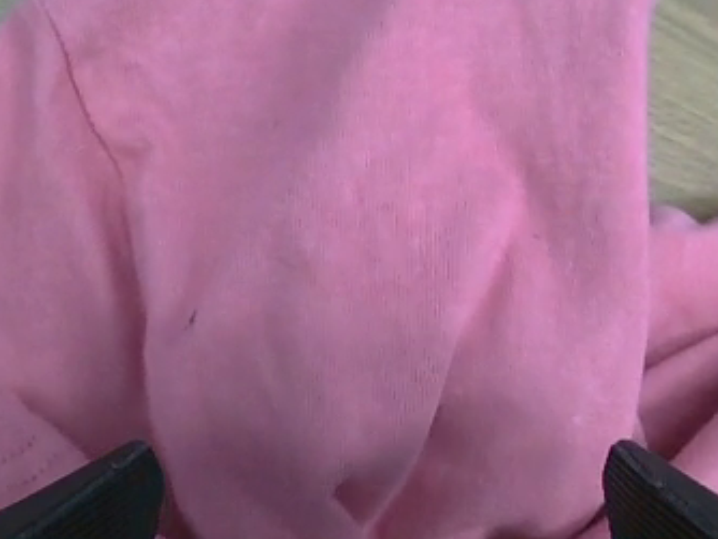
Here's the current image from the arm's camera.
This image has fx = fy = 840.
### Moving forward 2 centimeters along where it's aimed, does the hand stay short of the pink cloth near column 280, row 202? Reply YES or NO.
YES

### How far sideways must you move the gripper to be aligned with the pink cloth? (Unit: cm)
left: 1.9

